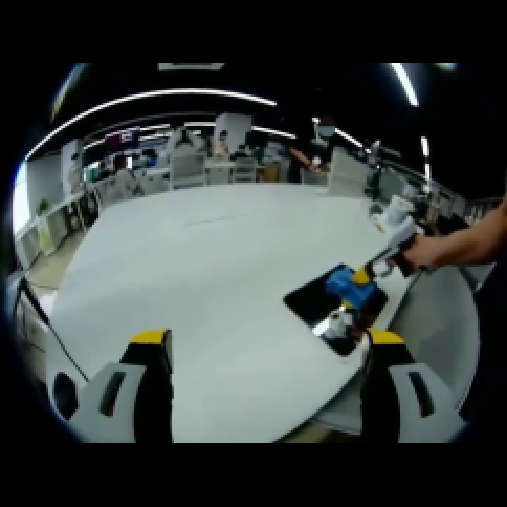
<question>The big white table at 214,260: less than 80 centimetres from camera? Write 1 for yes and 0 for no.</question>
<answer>1</answer>
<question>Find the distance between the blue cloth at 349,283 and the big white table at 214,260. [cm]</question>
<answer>30.4 centimetres</answer>
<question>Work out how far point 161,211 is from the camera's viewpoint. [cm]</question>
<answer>62.7 centimetres</answer>
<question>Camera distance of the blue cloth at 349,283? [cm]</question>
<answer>31.7 centimetres</answer>
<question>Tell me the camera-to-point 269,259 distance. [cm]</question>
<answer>40.6 centimetres</answer>
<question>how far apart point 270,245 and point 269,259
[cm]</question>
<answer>7.2 centimetres</answer>
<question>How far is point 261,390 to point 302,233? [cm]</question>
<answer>48.5 centimetres</answer>
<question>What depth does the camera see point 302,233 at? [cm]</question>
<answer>55.6 centimetres</answer>
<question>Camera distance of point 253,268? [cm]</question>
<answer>37.3 centimetres</answer>
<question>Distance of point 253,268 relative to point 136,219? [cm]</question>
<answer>56.8 centimetres</answer>
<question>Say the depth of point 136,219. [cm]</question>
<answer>55.1 centimetres</answer>
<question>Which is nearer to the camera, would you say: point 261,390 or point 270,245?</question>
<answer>Point 261,390</answer>
